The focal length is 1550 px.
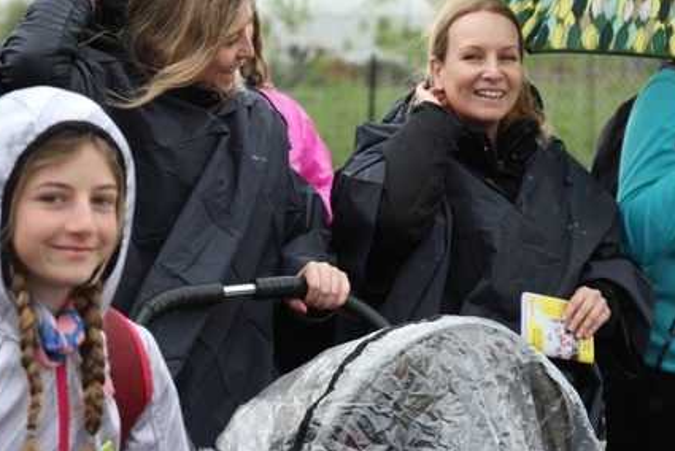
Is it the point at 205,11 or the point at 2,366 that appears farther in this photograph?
the point at 205,11

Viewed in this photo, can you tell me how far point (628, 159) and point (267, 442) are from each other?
1.60 meters

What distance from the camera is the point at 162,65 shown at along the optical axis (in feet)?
11.7

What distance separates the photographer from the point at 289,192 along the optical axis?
3.69 m

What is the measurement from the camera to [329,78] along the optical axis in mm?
19439

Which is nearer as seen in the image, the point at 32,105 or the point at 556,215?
the point at 32,105

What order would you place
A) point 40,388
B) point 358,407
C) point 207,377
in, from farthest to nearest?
point 207,377, point 358,407, point 40,388

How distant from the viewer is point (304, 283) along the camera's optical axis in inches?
134

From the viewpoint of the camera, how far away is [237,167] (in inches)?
141

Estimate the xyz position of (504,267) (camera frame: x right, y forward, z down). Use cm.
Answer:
(40, 369, 10)

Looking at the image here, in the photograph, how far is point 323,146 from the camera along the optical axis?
5.15 m

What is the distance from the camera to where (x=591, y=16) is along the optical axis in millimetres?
4579

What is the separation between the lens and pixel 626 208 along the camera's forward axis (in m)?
3.97

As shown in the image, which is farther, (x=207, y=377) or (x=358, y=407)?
(x=207, y=377)

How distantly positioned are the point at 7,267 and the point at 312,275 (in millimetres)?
1116

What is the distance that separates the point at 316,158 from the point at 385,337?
206 cm

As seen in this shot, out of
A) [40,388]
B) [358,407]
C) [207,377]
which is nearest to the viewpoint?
[40,388]

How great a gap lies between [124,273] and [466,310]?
2.67ft

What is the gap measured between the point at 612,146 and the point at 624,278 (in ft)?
2.06

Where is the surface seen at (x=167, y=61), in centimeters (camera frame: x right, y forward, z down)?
(-39, 357, -38)

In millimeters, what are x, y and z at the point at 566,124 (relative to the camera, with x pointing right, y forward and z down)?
(2003, 13547, -883)

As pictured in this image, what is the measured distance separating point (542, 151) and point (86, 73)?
46.1 inches

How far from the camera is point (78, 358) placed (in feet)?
8.13
